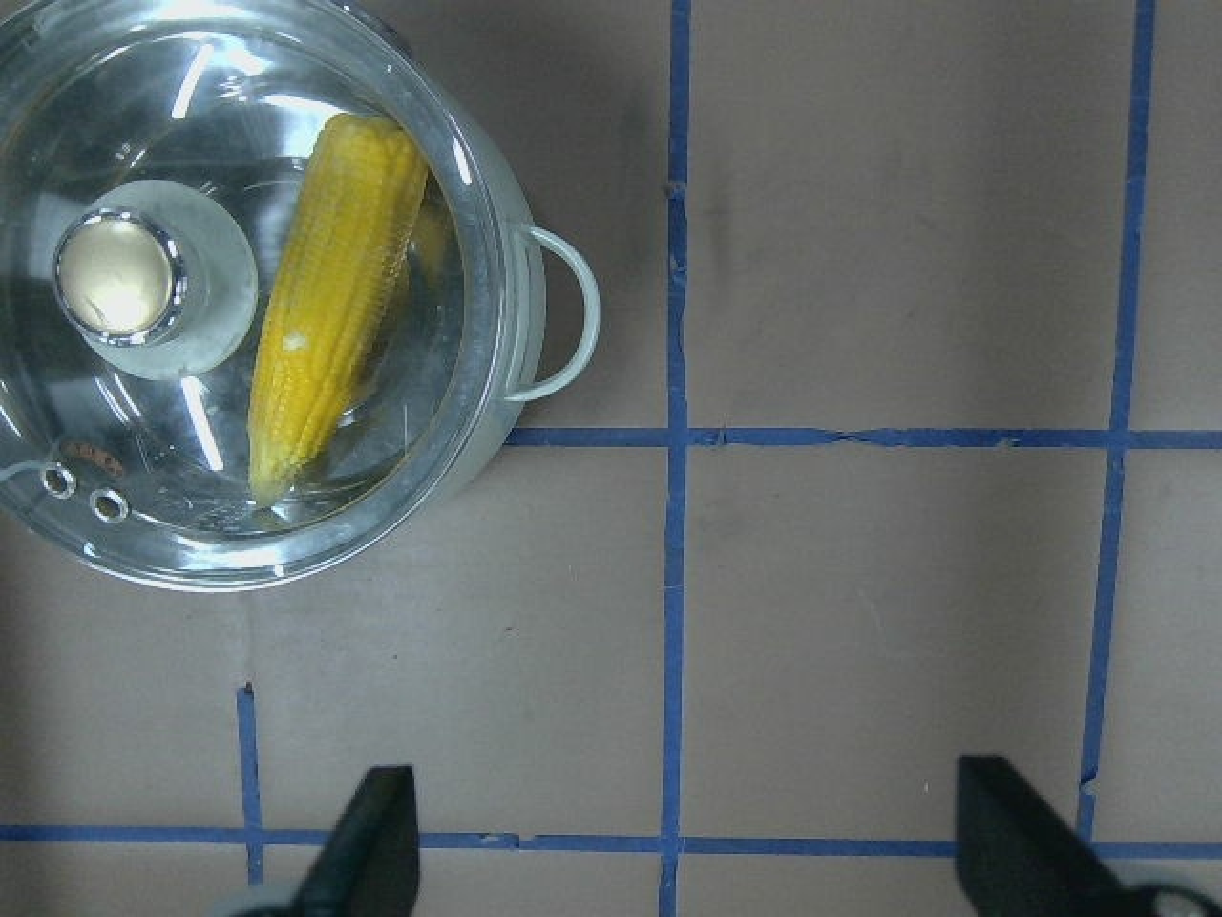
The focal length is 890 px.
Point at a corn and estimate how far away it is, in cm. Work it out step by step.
Location: (367, 172)
Endpoints: (272, 298), (377, 327)
Apparent size = sqrt((377 - 272)^2 + (327 - 298)^2) = 109 px
Real size: about 4.6 cm
Depth = focal length * real size / apparent size = 890 * 4.6 / 109 = 37.6 cm
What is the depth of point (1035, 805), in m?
0.125
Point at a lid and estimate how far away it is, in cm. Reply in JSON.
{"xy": [163, 123], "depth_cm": 40.0}
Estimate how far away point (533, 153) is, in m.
0.464
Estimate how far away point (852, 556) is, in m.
0.487
